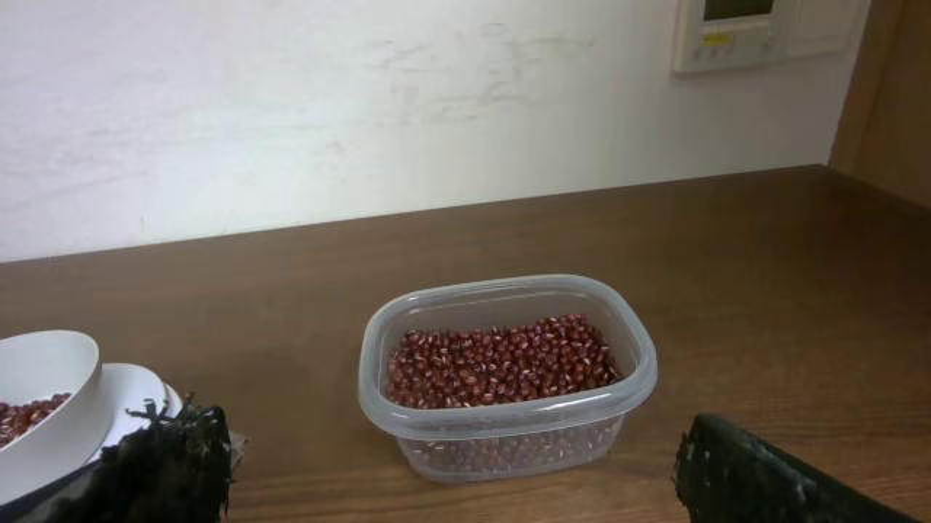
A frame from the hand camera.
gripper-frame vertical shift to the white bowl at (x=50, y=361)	0.110 metres down
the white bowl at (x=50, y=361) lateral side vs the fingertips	left
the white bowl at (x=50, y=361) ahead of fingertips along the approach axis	0.170 metres
